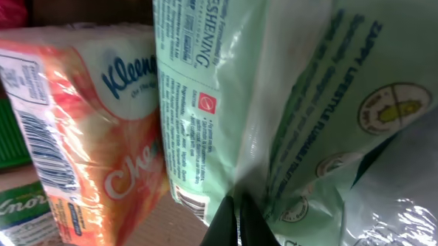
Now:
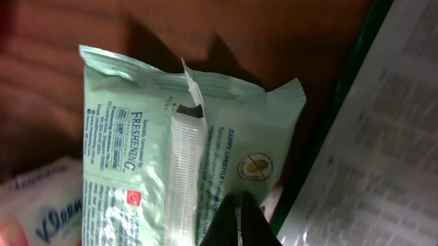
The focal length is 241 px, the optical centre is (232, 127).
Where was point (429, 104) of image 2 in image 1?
out of view
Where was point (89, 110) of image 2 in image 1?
out of view
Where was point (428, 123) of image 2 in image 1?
out of view
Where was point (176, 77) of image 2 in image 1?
out of view
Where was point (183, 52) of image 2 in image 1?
out of view
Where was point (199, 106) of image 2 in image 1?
out of view
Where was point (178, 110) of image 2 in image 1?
out of view
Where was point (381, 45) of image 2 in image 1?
out of view
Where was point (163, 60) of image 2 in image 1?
out of view
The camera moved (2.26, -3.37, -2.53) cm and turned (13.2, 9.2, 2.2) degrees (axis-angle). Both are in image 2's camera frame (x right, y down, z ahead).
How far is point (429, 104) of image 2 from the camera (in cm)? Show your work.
Match in image 1: out of view, so can't triangulate
Depth ≈ 7.9 cm
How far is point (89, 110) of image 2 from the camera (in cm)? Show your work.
Match in image 1: out of view, so can't triangulate
Depth ≈ 8.6 cm
